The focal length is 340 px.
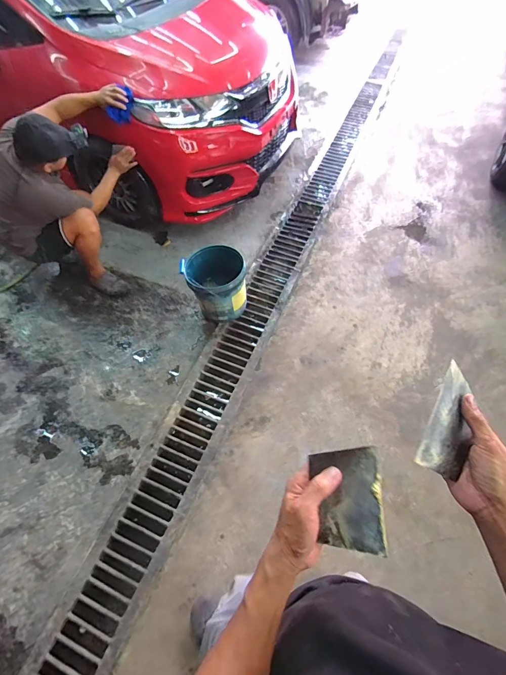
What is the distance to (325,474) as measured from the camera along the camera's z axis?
1.389 feet

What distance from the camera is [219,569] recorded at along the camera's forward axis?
50.97 inches

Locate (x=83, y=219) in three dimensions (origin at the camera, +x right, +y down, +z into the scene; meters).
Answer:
(-0.846, -0.589, 1.713)

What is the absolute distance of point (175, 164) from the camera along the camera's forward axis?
1923 mm

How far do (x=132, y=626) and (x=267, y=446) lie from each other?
80.4 centimetres

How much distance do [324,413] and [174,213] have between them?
148.0cm

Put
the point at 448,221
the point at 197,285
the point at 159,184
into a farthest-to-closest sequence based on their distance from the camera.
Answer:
the point at 448,221, the point at 159,184, the point at 197,285

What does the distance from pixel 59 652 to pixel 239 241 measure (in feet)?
6.998

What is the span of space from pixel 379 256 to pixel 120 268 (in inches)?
64.83

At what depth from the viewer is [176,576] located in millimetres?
1293

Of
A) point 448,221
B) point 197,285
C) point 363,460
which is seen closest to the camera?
point 363,460

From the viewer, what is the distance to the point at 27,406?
167.1 centimetres

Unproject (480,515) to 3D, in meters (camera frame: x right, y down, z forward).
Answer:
(0.277, 0.217, 0.419)

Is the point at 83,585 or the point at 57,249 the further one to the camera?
the point at 57,249

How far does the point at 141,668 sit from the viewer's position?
45.67 inches

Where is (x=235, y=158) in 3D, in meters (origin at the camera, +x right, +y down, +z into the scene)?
(-0.116, -1.187, 2.275)

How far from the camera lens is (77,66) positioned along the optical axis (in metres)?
1.864

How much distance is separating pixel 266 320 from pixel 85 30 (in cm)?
173.9

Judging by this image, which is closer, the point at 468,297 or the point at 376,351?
the point at 376,351

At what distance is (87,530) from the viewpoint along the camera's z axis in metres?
1.391

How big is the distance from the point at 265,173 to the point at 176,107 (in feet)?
2.302

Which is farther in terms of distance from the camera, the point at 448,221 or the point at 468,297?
the point at 448,221

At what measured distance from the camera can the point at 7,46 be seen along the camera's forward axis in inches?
69.25
